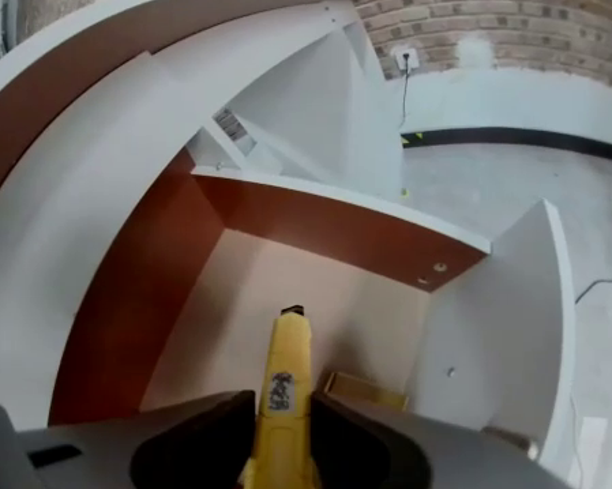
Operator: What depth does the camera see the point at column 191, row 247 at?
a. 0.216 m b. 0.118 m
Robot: a.
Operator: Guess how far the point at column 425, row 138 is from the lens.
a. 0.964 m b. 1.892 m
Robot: a.
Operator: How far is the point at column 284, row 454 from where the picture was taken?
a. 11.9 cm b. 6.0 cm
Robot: b.
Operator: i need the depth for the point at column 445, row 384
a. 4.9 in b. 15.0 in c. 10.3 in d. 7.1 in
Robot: a.
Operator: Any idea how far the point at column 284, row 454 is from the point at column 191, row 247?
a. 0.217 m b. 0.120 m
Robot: a.
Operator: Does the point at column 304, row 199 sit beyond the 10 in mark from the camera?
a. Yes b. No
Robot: b.
